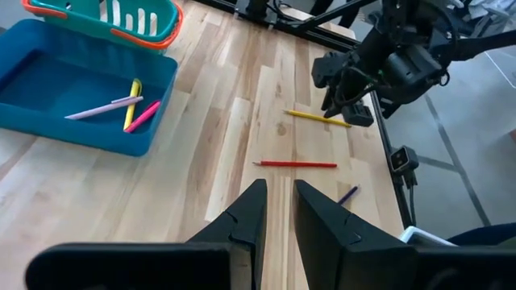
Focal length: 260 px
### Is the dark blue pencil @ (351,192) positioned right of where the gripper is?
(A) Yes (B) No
(A) Yes

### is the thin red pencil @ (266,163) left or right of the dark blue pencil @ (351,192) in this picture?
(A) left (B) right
(A) left

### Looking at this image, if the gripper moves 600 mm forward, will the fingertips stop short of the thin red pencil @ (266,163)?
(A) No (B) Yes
(A) No

